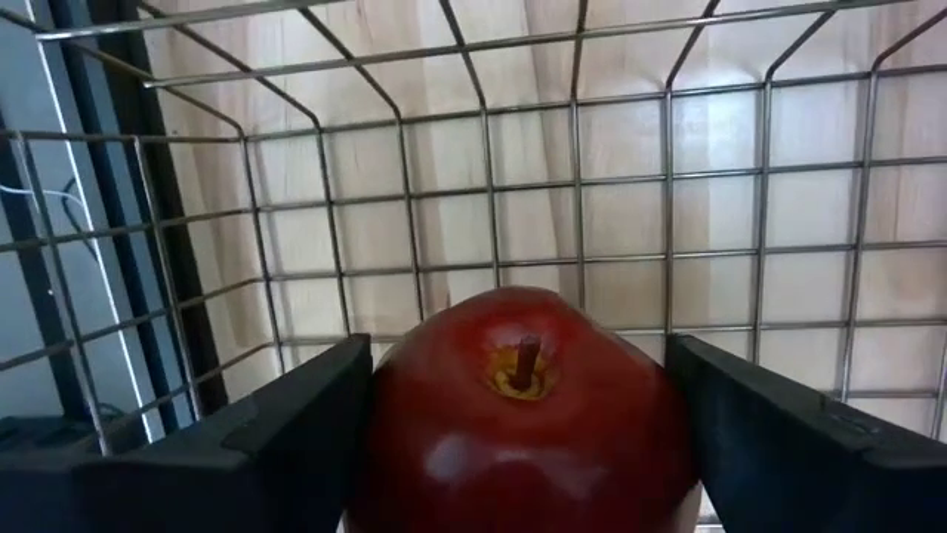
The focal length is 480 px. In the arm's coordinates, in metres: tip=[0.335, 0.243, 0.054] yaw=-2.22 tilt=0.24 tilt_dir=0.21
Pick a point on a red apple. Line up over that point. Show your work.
Red apple: pixel (526, 431)
Going straight down, the gripper lands at: (522, 354)
Offset right in the image ≈ 0.004 m
Offset up in the image ≈ -0.002 m
Image right, in the arm's axes = (cos(yaw), sin(yaw)) = (cos(-2.22), sin(-2.22)) = (-0.605, -0.797)
Image up, in the arm's axes = (-sin(yaw), cos(yaw)) = (0.797, -0.605)
Move = offset right · image right + offset up · image up = 0.004 · (-0.605, -0.797) + (-0.002) · (0.797, -0.605) = (-0.004, -0.002) m
Goal = tip + move = (0.335, 0.243) + (-0.004, -0.002) = (0.331, 0.241) m
Distance to move = √((-0.004)² + (-0.002)²) = 0.004 m
Lined up already (within 0.02 m)? 0.004 < 0.02, so yes
